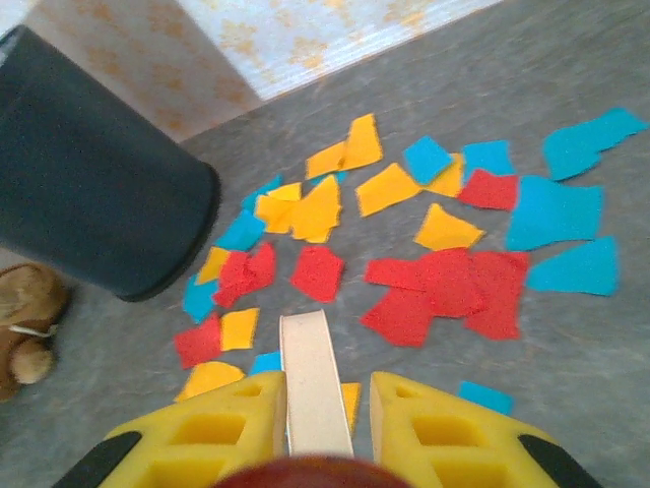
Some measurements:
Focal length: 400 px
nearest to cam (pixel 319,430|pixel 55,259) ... pixel 319,430
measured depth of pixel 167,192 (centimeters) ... 47.5
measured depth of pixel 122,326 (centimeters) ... 52.9
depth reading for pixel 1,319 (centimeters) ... 56.2
